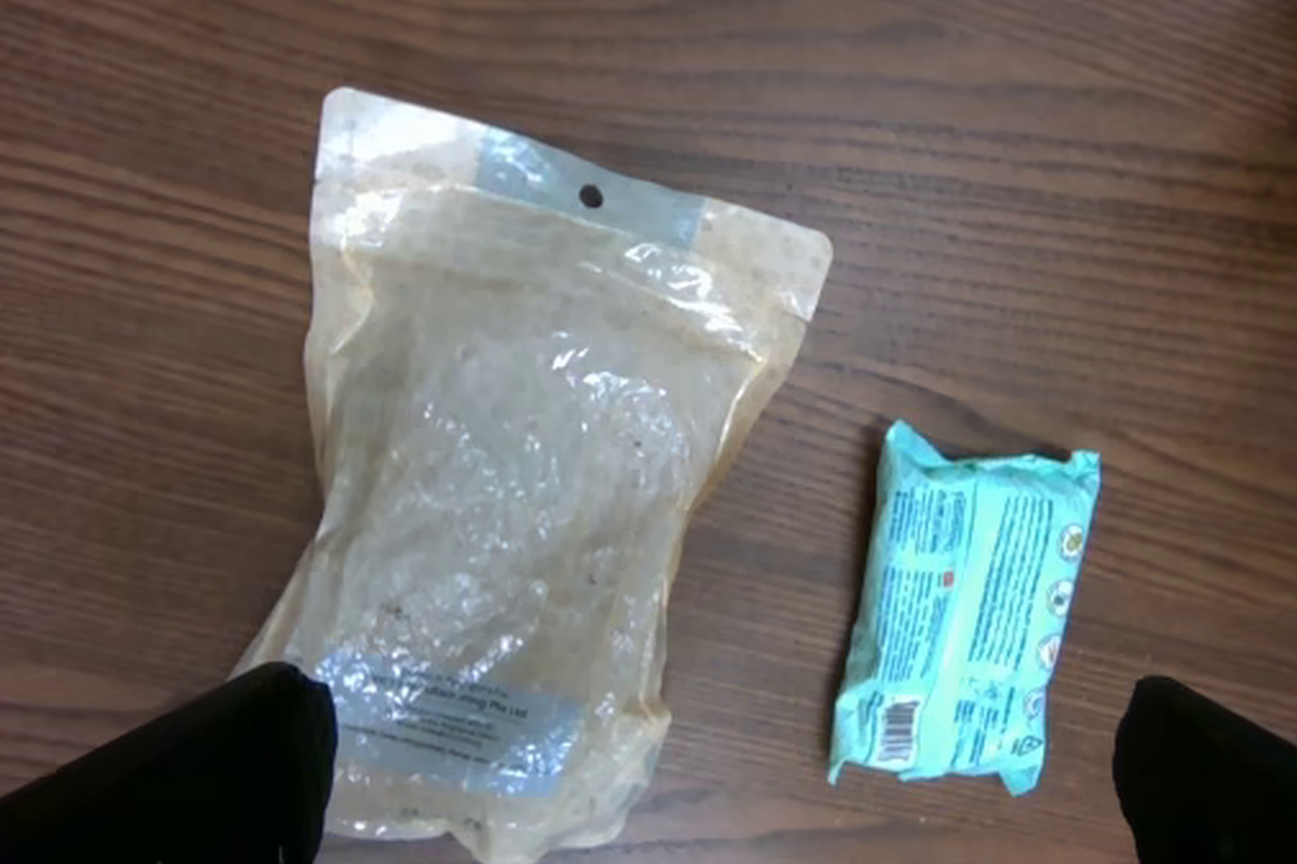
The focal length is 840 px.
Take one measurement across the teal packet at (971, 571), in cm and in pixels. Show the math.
Physical size ≈ 11.6 cm
Opposite edges: (934, 776), (992, 460)
Size in pixels = sqrt((992 - 934)^2 + (776 - 460)^2) = 321 px
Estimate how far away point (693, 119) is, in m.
0.280
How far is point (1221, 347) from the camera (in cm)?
31.2
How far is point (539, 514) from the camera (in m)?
0.249
